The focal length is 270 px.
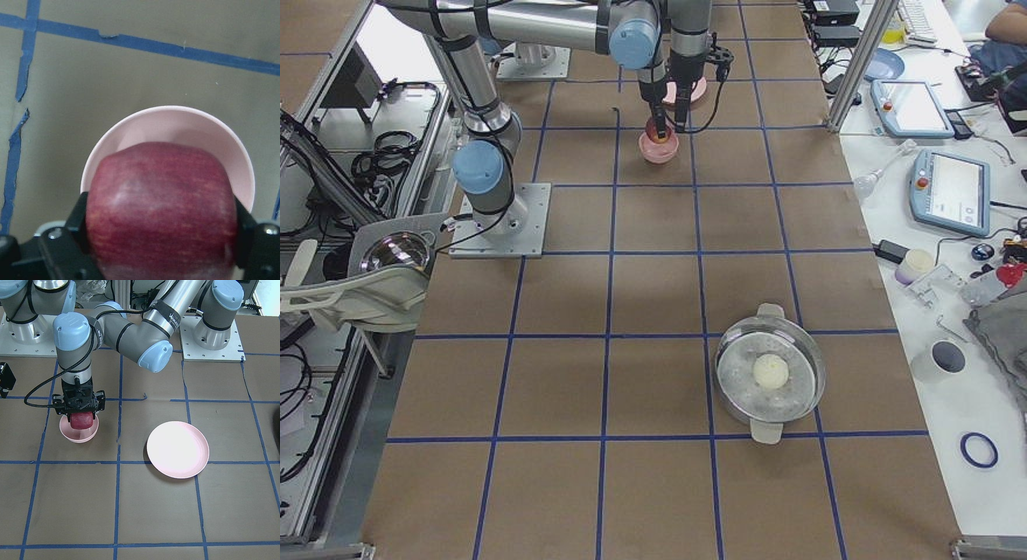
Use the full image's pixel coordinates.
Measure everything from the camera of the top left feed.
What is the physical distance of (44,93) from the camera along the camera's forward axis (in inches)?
8.79

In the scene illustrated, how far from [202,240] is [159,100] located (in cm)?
14.3

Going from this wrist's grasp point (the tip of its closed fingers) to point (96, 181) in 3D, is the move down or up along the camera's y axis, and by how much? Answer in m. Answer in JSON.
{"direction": "up", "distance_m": 0.018}

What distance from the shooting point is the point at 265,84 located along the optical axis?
9.35 inches

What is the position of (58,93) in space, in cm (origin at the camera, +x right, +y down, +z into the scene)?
(-6.8, -3.9, 22.4)

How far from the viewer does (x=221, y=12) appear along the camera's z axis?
226 mm

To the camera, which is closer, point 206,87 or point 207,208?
point 207,208

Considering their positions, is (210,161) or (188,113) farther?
(188,113)

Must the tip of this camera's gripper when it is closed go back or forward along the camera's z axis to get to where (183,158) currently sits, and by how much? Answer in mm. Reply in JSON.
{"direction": "back", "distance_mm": 31}

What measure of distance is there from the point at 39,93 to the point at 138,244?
0.528ft

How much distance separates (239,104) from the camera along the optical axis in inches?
9.37

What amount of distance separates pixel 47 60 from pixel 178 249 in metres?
0.179

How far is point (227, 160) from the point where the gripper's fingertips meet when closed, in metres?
0.074

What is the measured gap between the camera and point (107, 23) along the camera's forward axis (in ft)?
0.721

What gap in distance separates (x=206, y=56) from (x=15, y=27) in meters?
0.157

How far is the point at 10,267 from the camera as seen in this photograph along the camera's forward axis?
9.7 centimetres

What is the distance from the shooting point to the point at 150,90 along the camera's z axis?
0.230 meters

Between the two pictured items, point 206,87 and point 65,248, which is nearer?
point 65,248

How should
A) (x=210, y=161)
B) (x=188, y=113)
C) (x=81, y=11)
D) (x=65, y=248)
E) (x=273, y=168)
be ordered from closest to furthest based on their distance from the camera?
(x=65, y=248)
(x=210, y=161)
(x=188, y=113)
(x=81, y=11)
(x=273, y=168)

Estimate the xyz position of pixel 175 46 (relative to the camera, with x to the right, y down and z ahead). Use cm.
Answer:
(2.9, -7.8, 22.7)

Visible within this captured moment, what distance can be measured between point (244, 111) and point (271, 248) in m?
0.162

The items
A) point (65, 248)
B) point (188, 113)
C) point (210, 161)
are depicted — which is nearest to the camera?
point (65, 248)

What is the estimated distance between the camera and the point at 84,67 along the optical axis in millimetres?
223

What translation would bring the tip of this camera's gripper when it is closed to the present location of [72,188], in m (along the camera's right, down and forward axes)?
(-0.068, 0.004, 0.077)

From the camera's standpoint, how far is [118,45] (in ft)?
0.731

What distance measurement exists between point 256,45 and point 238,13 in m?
0.030

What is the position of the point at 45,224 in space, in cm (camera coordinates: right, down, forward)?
(-8.3, 7.3, 23.6)
